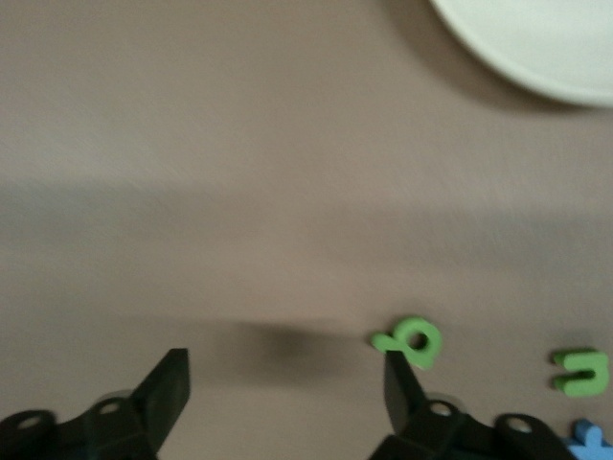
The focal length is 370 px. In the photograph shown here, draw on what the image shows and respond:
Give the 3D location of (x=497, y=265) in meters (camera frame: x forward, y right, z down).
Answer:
(0.196, 0.100, 0.017)

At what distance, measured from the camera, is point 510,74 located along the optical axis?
0.548 ft

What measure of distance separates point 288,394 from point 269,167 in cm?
12.0

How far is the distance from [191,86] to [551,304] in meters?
0.219

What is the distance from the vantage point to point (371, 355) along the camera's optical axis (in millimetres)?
198

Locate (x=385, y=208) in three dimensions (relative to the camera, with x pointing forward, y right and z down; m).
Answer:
(0.191, 0.039, -0.013)

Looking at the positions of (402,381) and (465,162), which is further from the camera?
(465,162)

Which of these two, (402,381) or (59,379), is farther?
(59,379)

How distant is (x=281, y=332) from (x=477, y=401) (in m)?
0.115

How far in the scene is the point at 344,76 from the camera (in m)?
0.184

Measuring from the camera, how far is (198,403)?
0.647ft

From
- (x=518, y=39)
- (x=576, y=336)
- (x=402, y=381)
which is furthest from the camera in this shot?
(x=576, y=336)

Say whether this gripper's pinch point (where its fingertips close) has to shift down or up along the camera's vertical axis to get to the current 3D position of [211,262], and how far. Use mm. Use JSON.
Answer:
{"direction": "up", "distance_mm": 48}

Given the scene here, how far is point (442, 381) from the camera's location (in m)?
0.201

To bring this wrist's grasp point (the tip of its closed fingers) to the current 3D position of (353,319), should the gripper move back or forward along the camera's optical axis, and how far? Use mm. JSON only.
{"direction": "forward", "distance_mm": 32}

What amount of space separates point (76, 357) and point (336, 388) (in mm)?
138

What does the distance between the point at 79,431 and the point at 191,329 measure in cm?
9.0

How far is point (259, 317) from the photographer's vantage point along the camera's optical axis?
19.4 centimetres

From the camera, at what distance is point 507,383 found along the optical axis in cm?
20.2

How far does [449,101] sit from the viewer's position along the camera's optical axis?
18.7 cm

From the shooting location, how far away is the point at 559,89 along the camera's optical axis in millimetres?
168

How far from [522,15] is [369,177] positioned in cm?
10.8

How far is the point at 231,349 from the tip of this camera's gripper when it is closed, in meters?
0.044

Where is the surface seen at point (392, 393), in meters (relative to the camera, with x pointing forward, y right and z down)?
(0.138, 0.031, 0.059)

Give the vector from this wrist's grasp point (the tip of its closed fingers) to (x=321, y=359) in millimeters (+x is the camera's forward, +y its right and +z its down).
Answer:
(33, 17, 5)

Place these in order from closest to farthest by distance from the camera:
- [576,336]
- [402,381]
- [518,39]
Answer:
[402,381] < [518,39] < [576,336]
